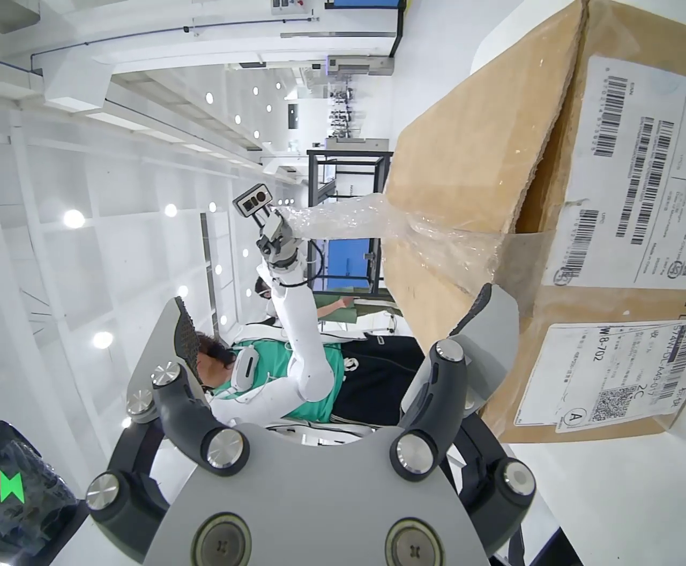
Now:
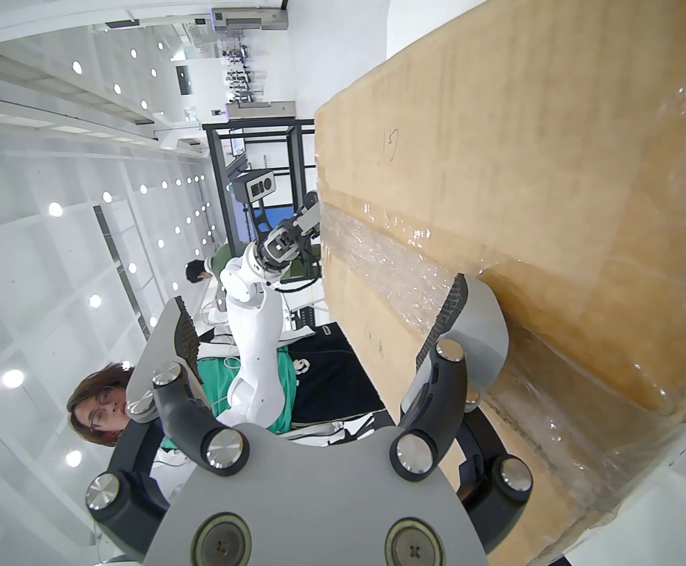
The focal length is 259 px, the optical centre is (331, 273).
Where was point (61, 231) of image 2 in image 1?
[171, 229]
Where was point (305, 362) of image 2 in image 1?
[355, 361]
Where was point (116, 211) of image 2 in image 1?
[217, 220]
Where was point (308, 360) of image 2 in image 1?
[358, 360]
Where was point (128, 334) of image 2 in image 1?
[202, 326]
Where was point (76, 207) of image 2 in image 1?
[187, 211]
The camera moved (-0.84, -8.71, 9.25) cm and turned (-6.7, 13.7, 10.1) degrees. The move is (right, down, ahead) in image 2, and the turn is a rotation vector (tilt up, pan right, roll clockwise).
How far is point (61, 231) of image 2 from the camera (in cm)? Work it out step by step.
Same point in image 1: (171, 229)
Lens distortion: too large to triangulate
Depth by eye ≈ 330.2 cm
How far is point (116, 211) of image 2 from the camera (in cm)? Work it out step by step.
Same point in image 1: (217, 220)
Lens distortion: small
Without the rotation = (217, 220) rotated by (6.7, -13.7, -10.1) degrees = (115, 208)
Shift in y = 208 − 211 = -3 px, too small to triangulate
Depth by eye ≈ 418.9 cm
